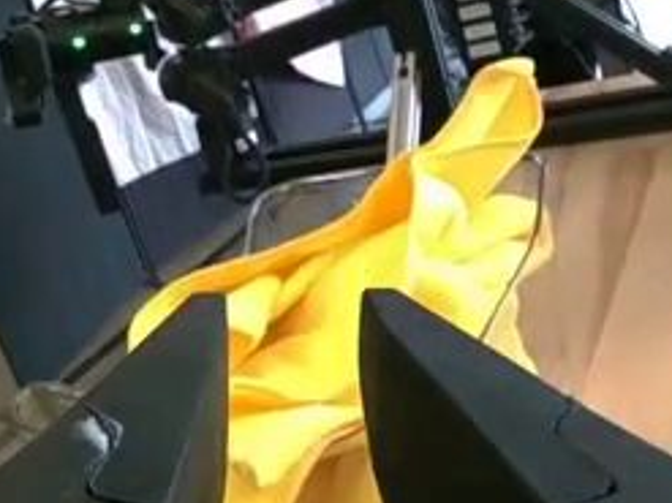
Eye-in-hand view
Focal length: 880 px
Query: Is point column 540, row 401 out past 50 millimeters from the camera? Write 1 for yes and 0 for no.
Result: 1
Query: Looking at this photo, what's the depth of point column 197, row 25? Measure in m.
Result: 0.882 meters
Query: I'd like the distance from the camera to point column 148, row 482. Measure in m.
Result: 0.061 meters
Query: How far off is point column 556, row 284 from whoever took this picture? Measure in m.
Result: 0.561 meters
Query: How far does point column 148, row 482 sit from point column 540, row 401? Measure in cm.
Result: 3.5 centimeters
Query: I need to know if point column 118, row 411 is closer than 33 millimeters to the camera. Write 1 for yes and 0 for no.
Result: 0
